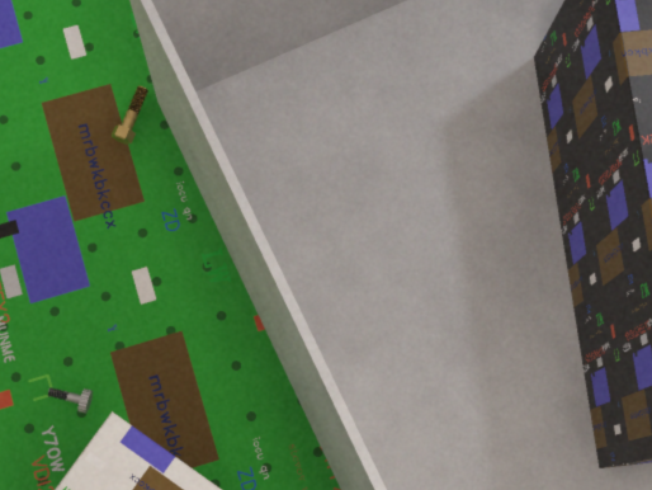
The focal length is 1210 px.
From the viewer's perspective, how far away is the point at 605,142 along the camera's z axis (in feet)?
2.207

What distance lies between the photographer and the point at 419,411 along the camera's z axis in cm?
75.6

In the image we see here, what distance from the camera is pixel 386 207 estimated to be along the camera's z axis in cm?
78.6

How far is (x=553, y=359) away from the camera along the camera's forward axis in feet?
2.517

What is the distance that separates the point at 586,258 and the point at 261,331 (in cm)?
20.7

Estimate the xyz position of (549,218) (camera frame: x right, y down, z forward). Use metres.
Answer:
(0.146, -0.017, 0.788)

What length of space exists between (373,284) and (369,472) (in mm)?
253

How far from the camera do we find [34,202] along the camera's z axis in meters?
0.780

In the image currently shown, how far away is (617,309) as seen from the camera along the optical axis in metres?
0.682

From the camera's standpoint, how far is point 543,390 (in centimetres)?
76.3

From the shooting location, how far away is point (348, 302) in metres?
0.770

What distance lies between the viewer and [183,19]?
68.6cm

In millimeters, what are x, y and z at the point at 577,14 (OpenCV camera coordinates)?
(146, -134, 702)

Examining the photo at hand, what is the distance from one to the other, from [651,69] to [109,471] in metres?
0.339

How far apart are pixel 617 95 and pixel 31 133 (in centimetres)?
37.7

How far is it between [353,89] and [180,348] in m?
0.205

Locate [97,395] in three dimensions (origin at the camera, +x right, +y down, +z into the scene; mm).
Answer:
(-143, 94, 754)
